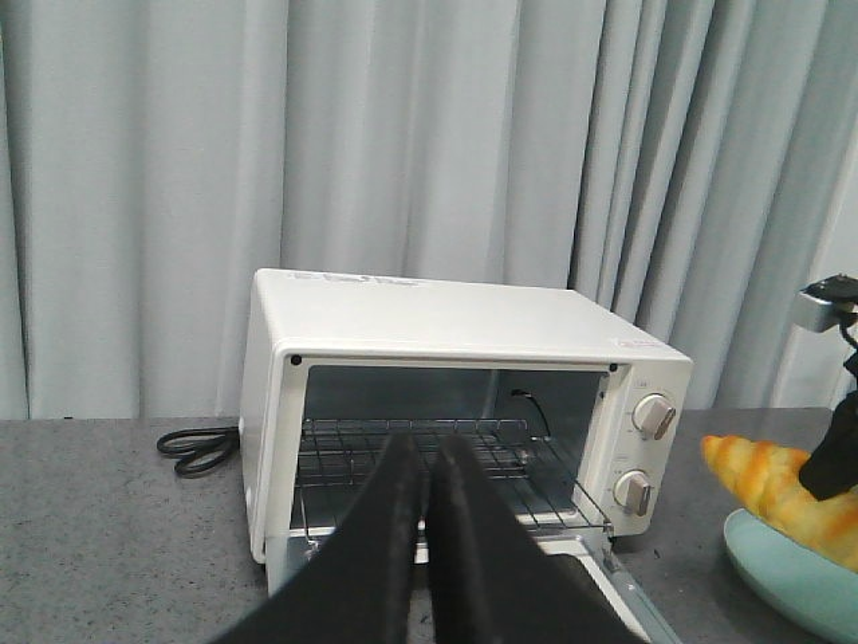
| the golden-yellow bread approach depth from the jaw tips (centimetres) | 30.2 |
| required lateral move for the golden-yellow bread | right |
